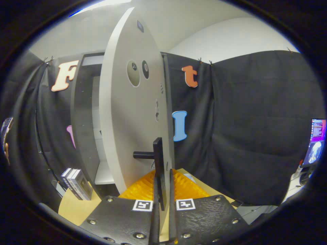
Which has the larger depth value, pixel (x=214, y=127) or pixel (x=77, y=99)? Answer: pixel (x=214, y=127)
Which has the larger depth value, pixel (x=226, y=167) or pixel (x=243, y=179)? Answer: pixel (x=226, y=167)
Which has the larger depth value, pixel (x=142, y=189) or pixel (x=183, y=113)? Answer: pixel (x=183, y=113)
